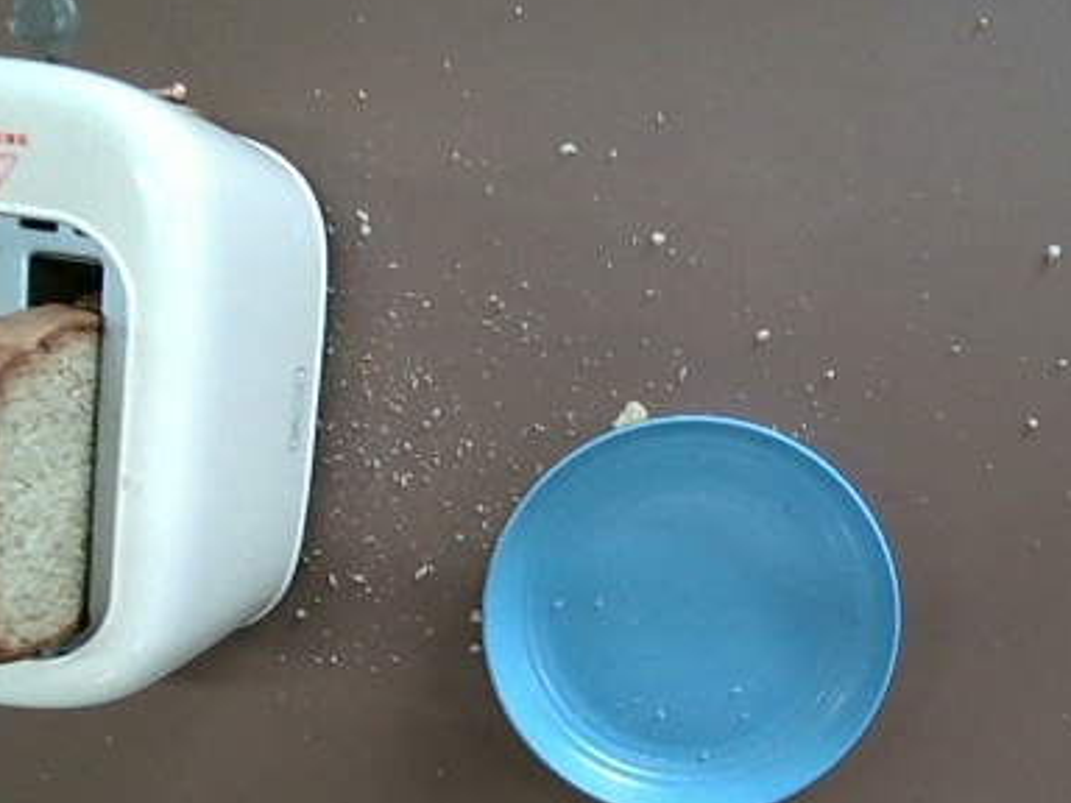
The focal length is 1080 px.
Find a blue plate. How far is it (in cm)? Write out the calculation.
Position in the image: (690, 598)
Opposite edges: (486, 617), (899, 617)
Apparent size = 899 - 486 = 413 px
Physical size ≈ 19.6 cm
Depth = focal length × physical size / apparent size = 1080 × 19.6 / 413 = 51.3 cm
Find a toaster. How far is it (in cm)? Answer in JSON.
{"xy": [15, 185], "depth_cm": 34.8}
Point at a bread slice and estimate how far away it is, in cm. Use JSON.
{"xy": [9, 397], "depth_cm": 30.8}
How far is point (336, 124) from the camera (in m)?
0.496
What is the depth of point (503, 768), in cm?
55.4
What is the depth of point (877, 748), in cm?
54.9
